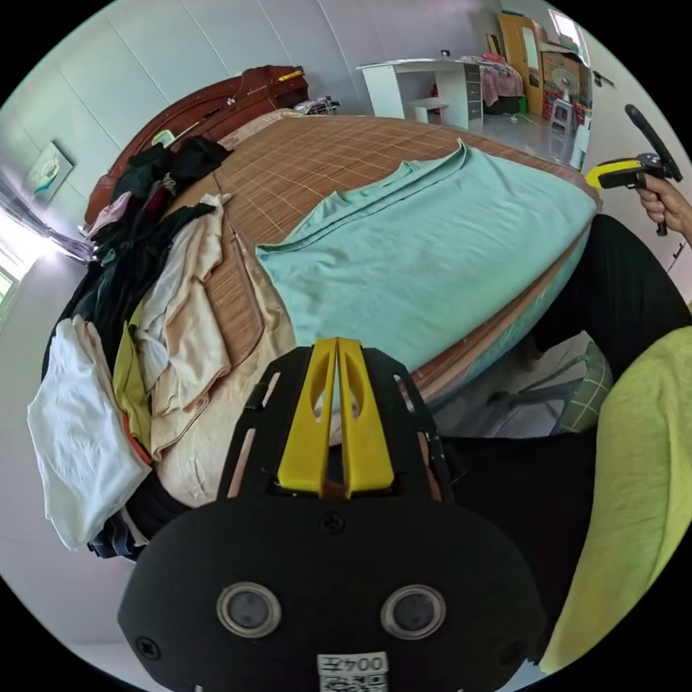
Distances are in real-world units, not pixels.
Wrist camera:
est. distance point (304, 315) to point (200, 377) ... 26.2 centimetres
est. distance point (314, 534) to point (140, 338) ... 73.6 centimetres
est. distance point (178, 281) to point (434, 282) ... 70.7 centimetres
